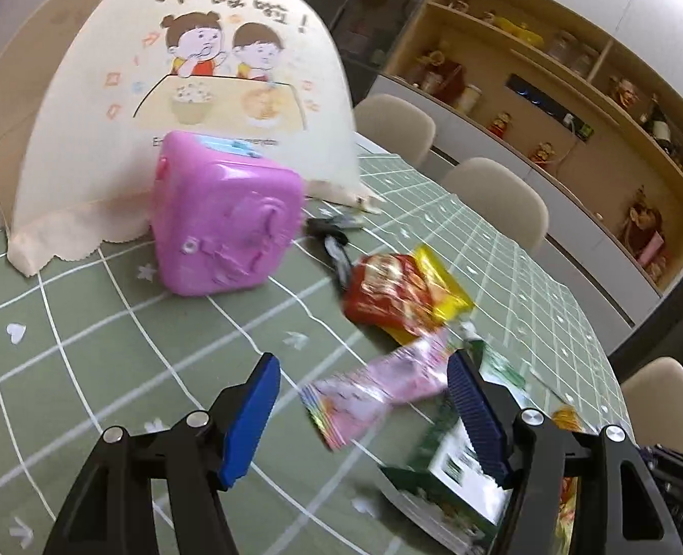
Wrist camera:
depth at pixel x=425, y=291: 10 inches
greater camera distance (pixel x=529, y=274, pixel x=195, y=92): pixel x=529, y=274
farther from camera (pixel x=405, y=531 vs pixel x=223, y=341): pixel x=223, y=341
pixel x=469, y=115 or pixel x=422, y=313 in front: pixel x=422, y=313
pixel x=422, y=313 ↔ pixel x=529, y=274 distance: 16 inches
Euclidean pixel x=195, y=92–pixel x=469, y=115: 59 inches
